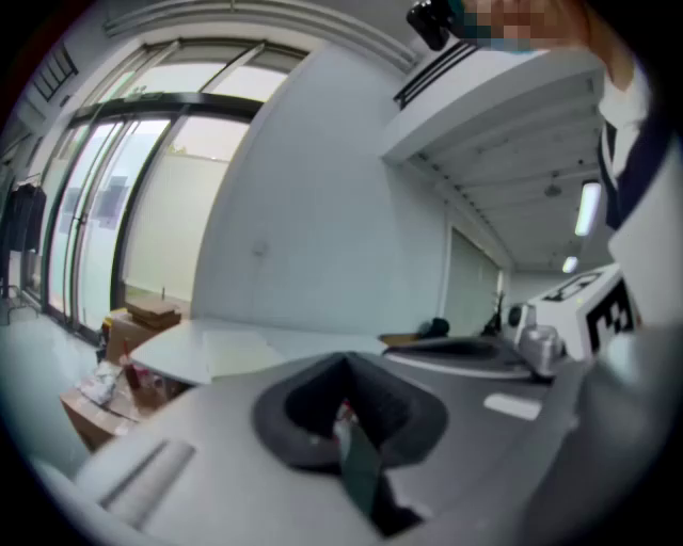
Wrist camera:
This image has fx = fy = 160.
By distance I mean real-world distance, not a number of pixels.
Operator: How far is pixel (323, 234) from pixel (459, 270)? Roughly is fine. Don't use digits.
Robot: two hundred twenty-two centimetres
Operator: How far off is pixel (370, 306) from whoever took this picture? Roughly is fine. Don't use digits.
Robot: one hundred thirty-one centimetres
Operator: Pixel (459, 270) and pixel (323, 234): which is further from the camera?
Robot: pixel (459, 270)
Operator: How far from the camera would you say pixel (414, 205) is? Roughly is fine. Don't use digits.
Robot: one hundred fifty-seven centimetres
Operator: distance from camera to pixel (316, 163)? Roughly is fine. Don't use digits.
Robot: one hundred eleven centimetres
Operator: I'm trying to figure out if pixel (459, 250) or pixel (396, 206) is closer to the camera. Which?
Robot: pixel (396, 206)
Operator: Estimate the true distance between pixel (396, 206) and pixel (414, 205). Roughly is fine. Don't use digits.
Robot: twenty-nine centimetres
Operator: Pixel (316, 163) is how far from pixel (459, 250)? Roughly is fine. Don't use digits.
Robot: two hundred thirty-six centimetres
